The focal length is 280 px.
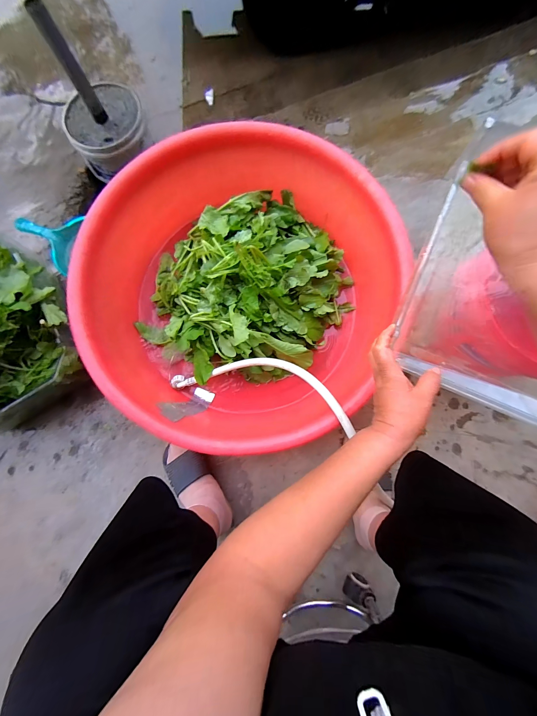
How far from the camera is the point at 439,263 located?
467 mm

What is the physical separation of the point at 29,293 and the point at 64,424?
0.338 m

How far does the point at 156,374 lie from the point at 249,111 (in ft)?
4.305

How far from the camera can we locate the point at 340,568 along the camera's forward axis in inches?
26.32

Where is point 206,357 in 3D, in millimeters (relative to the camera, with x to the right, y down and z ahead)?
(-143, -1, 640)

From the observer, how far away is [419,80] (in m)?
1.190

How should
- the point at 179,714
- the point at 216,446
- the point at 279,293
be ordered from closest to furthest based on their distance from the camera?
the point at 179,714
the point at 216,446
the point at 279,293

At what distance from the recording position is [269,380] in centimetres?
71.1

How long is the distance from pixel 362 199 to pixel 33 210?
94.2 centimetres

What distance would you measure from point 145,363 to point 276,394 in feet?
1.098

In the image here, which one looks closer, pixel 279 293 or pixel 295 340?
pixel 279 293

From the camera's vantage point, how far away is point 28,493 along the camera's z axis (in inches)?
28.17

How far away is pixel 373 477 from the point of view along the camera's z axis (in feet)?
1.060

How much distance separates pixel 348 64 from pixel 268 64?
1.458 feet

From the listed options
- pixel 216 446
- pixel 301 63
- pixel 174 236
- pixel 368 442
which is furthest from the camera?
pixel 301 63

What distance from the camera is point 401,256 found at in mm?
548

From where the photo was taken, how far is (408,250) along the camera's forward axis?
542 millimetres

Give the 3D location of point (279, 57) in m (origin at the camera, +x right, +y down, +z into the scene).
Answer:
(0.061, -1.607, 1.489)

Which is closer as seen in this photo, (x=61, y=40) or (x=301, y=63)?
(x=61, y=40)

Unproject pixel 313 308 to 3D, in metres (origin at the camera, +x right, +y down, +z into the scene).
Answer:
(0.108, -0.118, 0.658)

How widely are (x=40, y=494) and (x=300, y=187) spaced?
1025 mm

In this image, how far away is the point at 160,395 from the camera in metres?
0.660

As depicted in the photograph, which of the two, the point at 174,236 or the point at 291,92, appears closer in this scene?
the point at 174,236
